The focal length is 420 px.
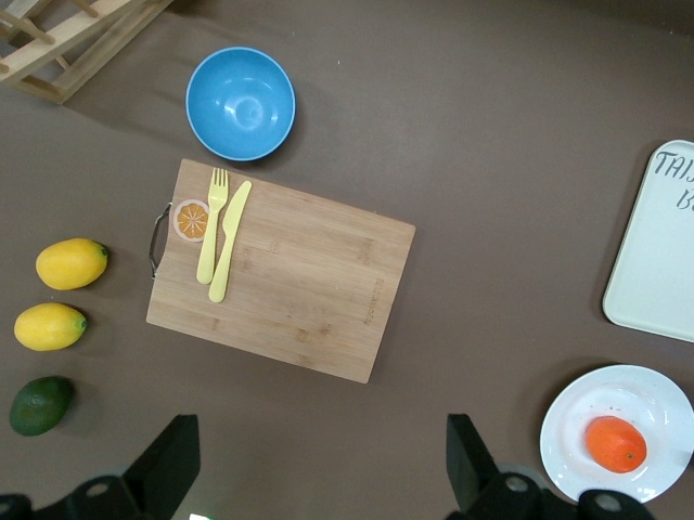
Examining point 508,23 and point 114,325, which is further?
point 114,325

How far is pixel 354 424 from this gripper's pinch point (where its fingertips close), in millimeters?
497

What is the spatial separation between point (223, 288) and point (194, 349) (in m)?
0.109

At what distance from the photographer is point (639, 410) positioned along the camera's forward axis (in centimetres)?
62.1

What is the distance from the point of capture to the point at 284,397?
622mm

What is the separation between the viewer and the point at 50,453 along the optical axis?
0.637 metres

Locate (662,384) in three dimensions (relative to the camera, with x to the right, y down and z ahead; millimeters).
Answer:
(443, 170, 593)

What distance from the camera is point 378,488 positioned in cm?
64.2

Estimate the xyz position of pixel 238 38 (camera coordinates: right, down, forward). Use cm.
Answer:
(-14.9, -30.0, 55.2)

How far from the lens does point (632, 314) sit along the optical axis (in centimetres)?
60.2

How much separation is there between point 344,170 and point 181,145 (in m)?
0.225

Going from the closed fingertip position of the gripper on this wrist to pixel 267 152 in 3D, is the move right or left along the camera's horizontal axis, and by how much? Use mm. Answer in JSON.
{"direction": "left", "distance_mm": 95}

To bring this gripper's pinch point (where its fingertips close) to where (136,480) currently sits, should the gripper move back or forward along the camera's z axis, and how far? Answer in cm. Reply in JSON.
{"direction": "back", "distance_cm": 5.1}

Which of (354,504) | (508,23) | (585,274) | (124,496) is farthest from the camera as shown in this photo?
(354,504)

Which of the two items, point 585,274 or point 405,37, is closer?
point 405,37

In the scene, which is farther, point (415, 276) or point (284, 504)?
point (284, 504)

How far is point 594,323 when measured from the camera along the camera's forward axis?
0.608 m

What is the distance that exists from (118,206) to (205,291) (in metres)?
0.171

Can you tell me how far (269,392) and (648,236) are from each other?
588mm

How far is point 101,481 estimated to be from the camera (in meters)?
0.105

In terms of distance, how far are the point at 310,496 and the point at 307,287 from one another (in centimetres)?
33.2

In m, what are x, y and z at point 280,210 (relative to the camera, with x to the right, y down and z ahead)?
(-0.095, -0.073, 0.570)

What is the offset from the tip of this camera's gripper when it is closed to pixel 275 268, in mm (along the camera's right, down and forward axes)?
(-93, -57, 417)

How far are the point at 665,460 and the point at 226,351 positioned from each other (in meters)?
0.674

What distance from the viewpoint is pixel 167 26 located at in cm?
55.0

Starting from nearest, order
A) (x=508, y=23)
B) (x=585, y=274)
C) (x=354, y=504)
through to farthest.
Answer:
(x=508, y=23) → (x=585, y=274) → (x=354, y=504)

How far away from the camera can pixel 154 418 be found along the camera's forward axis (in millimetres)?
628
